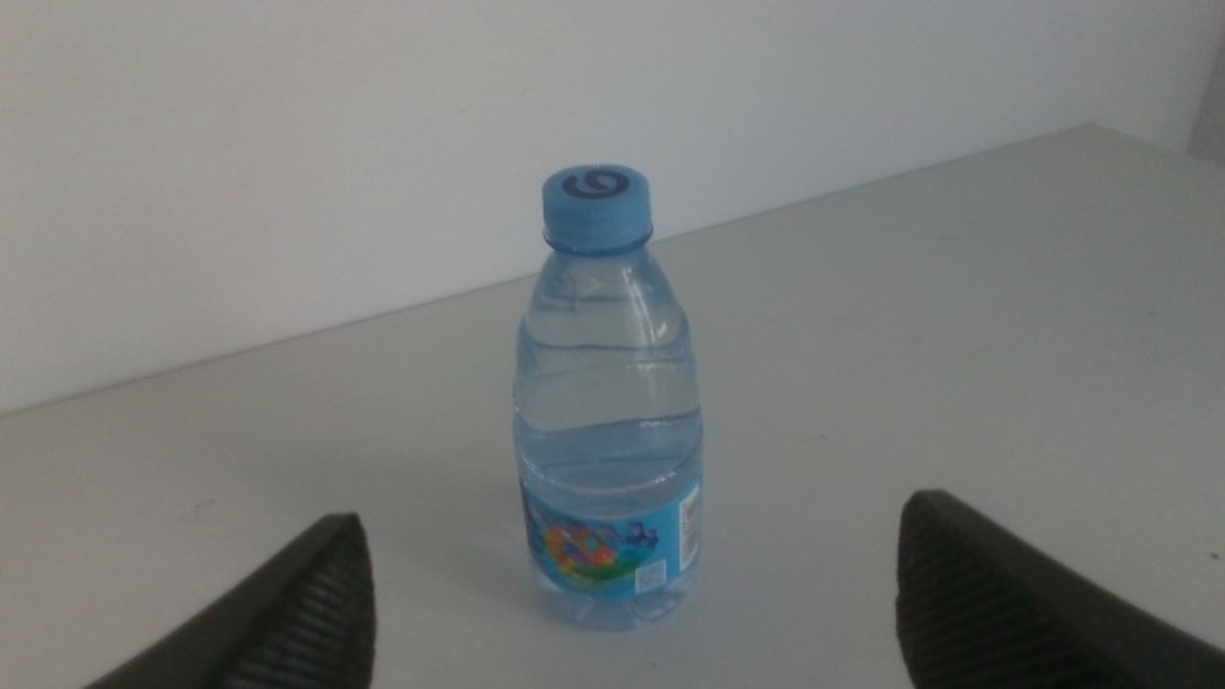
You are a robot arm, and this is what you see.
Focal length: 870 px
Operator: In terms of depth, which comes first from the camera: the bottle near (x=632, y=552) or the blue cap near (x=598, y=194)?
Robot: The blue cap, I think.
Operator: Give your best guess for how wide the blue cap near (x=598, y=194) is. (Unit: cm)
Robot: I'd estimate 2.9 centimeters.
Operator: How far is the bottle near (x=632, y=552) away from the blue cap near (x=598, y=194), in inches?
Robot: roughly 4.7 inches
